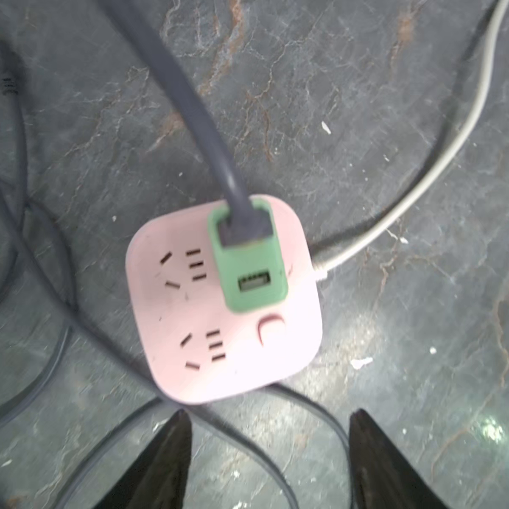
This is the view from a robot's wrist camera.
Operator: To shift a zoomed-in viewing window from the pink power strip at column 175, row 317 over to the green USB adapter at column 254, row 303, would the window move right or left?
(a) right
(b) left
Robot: (a)
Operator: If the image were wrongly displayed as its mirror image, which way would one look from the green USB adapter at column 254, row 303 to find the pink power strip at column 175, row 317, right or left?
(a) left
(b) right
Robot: (b)
